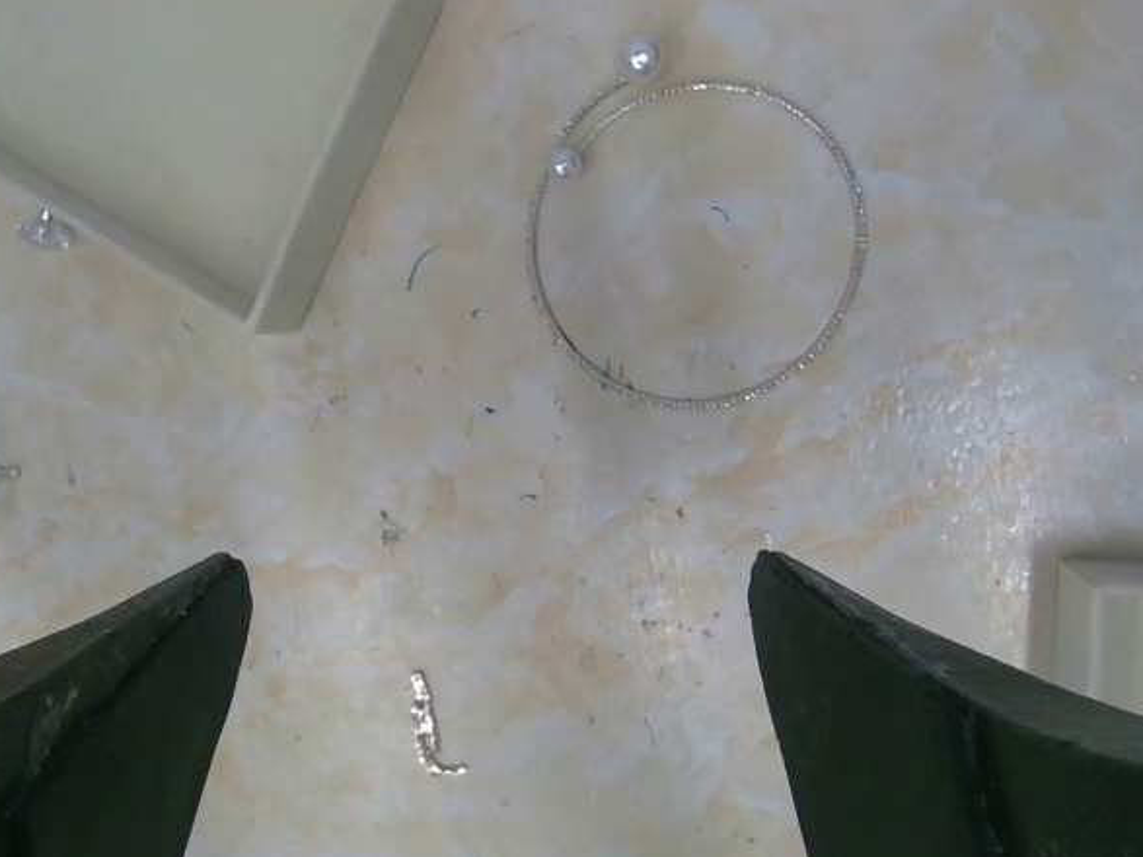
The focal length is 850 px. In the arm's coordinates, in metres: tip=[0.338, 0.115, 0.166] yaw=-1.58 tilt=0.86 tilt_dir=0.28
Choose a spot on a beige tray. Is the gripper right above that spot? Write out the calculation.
Beige tray: at (178, 106)
Spot straight below the gripper: (641, 488)
Offset right in the picture ≈ -0.182 m
Offset up in the picture ≈ 0.145 m
Picture right, in the arm's axes = (cos(yaw), sin(yaw)) = (cos(-1.58), sin(-1.58)) = (-0.009, -1.000)
Picture up, in the arm's axes = (-sin(yaw), cos(yaw)) = (1.000, -0.009)
Move = offset right * picture right + offset up * picture up = -0.182 * (-0.009, -1.000) + 0.145 * (1.000, -0.009) = (0.147, 0.181) m
Goal = tip + move = (0.338, 0.115) + (0.147, 0.181) = (0.485, 0.296) m
Distance to move = sqrt(0.147^2 + 0.181^2) = 0.233 m
Lined up (within 0.02 m)? 0.233 >= 0.02, so no
